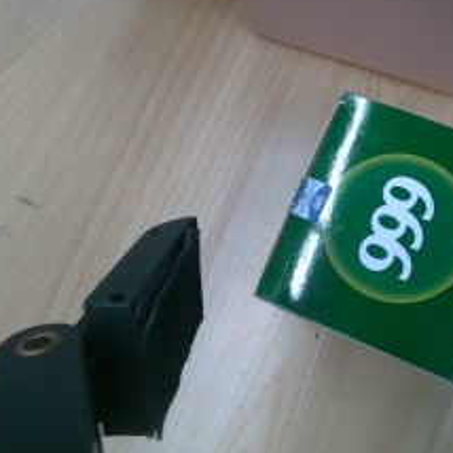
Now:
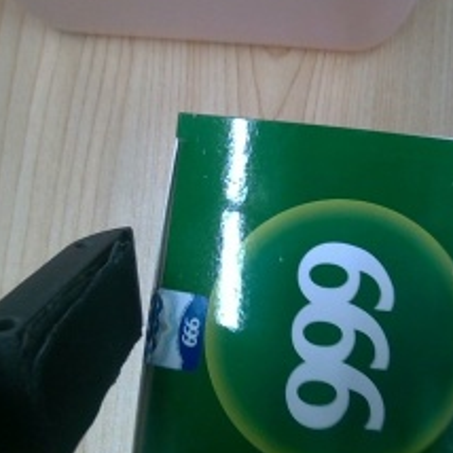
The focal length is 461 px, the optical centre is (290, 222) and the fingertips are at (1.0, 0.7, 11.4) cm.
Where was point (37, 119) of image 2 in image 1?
[228, 85]
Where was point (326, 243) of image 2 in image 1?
[404, 176]
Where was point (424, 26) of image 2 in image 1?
out of view
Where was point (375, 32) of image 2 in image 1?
out of view
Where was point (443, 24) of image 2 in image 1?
out of view
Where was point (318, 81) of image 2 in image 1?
[420, 107]
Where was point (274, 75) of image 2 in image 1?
[391, 96]
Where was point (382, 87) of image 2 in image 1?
out of view
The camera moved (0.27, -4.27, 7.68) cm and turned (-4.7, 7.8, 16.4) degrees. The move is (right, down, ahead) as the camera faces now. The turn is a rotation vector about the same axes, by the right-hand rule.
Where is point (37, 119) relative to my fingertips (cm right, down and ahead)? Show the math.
Match in image 1: (228, 85)
Lens distortion: small
Without the rotation = (228, 85) rotated by (4.7, -7.8, -16.4) degrees = (116, 72)
Parallax in x = 116 - 37 = 79 px
Pixels from centre = 116 - 290 = -174 px
Depth = (focal length × move right - pixels from centre × move ahead) / parallax = (461 × 0.27 - (-174) × 7.68) / 79 = (124.47 - (-1336.32)) / 79 = 1460.79 / 79 = 18.5 cm
Right of the camera ≈ -10.3 cm
Down from the camera ≈ -4.2 cm
From the fingertips = (right, down, depth) - fingertips = (-10.3, -4.2, 18.5) - (1.0, 0.7, 11.4) = (-11.3, -4.9, 7.1) cm
Would closing now pinch that exact spot? no
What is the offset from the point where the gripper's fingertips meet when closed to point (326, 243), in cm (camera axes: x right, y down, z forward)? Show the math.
Match in image 1: (404, 176)
Lens distortion: small
Without the rotation = (404, 176) rotated by (4.7, -7.8, -16.4) degrees = (318, 118)
Parallax in y = 118 - 243 = -125 px
Pixels from centre = 118 - 222 = -104 px
Depth = (focal length × move down - pixels from centre × move ahead) / parallax = (461 × (-4.27) - (-104) × 7.68) / (-125) = (-1968.47 - (-798.72)) / (-125) = -1169.75 / (-125) = 9.4 cm
Right of the camera = (x - centre x) × depth / focal length = (326 - 290) × 9.4 / 461 = 0.7 cm
Down from the camera = (y - centre y) × depth / focal length = (243 - 222) × 9.4 / 461 = 0.4 cm
From the fingertips = (right, down, depth) - fingertips = (0.7, 0.4, 9.4) - (1.0, 0.7, 11.4) = (-0.3, -0.3, -2.0) cm
Would closing now pinch that exact spot? yes
